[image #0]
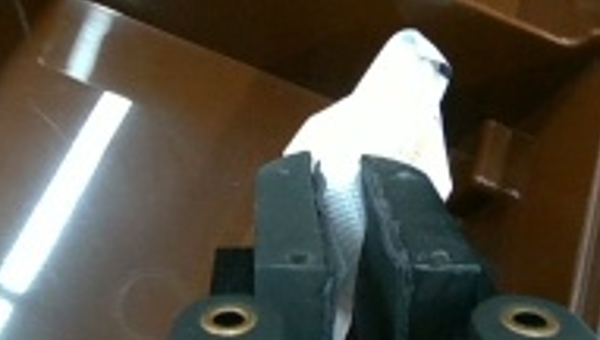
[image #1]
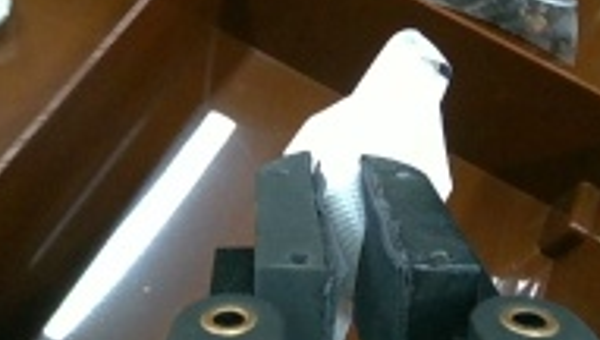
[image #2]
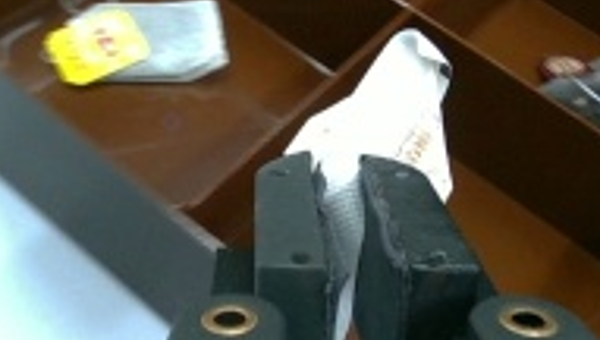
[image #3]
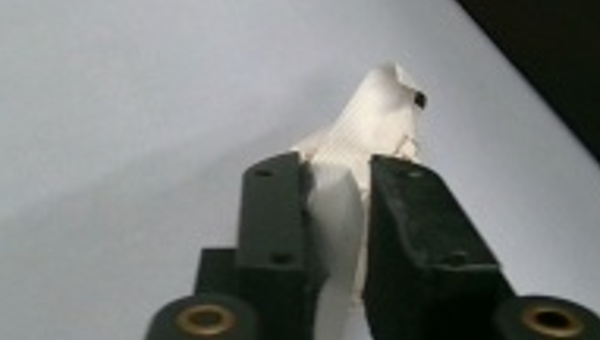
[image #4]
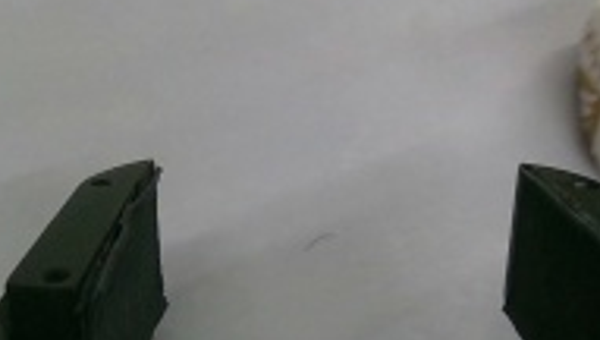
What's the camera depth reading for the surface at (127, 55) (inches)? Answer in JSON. {"result_in": 5}
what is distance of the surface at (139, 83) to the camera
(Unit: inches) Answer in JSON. {"result_in": 5}
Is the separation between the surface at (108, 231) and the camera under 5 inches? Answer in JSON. {"result": true}
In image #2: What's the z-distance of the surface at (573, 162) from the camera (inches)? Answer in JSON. {"result_in": 9}
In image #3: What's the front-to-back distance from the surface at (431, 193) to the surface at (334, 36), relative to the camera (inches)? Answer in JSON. {"result_in": 3}
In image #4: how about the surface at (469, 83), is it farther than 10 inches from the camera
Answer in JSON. {"result": false}
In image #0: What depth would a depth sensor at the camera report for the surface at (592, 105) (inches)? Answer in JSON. {"result_in": 5}
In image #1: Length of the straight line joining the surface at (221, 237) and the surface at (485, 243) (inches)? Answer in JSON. {"result_in": 3}
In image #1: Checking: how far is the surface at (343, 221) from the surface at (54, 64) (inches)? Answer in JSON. {"result_in": 5}
